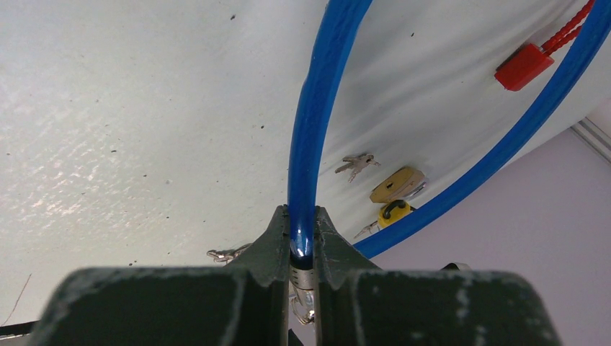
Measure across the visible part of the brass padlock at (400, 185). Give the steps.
Actual span ≈ 6.2 cm
Edge pixels: (375, 203), (421, 172)
Span in the image = √((421 − 375)² + (203 − 172)²) = 55 px
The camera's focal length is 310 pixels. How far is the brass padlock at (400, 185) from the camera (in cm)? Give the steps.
Distance = focal length × actual span / span in the image = 310 × 6.2 / 55 = 34.9 cm
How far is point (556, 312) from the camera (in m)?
0.655
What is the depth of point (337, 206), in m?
0.341
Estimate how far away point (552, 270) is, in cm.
67.5
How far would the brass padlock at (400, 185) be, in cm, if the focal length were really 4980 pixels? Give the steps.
Distance = focal length × actual span / span in the image = 4980 × 6.2 / 55 = 561.4 cm
